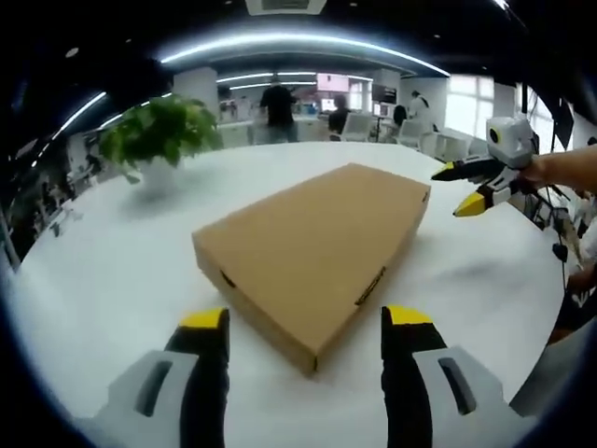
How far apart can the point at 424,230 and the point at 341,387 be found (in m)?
0.303

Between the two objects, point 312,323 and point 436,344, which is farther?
point 312,323

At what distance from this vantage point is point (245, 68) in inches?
158.91

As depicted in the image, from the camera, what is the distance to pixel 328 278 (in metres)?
0.126

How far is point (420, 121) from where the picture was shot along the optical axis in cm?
255.6

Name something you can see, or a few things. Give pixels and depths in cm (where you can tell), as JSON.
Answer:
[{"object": "brown cardboard shoe box", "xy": [308, 251], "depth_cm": 14.9}, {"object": "white table", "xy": [112, 271]}, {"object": "potted green plant", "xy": [159, 131], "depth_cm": 34.2}]

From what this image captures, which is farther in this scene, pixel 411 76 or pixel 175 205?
pixel 411 76

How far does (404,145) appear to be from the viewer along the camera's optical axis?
2.773 m

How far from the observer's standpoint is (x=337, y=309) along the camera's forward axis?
106mm

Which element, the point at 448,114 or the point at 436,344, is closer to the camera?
the point at 436,344

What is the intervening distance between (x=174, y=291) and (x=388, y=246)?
0.849 feet

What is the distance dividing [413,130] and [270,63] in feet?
13.681

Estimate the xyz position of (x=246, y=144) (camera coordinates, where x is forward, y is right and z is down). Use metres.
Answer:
(2.784, -0.907, -1.207)

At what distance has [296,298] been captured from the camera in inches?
4.44

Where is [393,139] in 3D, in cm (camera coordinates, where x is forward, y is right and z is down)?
(285.1, 145.8, -138.1)

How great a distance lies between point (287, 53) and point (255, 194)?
18.145 feet

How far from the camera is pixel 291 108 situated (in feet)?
8.107

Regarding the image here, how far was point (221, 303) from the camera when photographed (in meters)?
0.203
